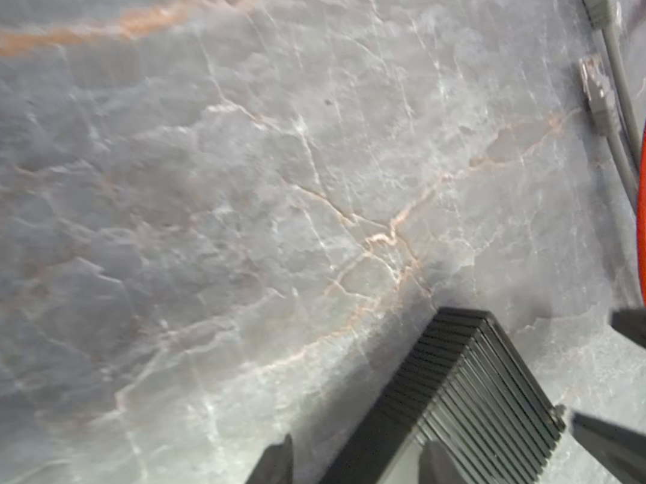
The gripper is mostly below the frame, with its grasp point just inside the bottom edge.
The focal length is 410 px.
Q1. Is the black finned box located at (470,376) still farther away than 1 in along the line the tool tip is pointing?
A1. yep

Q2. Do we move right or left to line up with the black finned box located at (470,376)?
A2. right

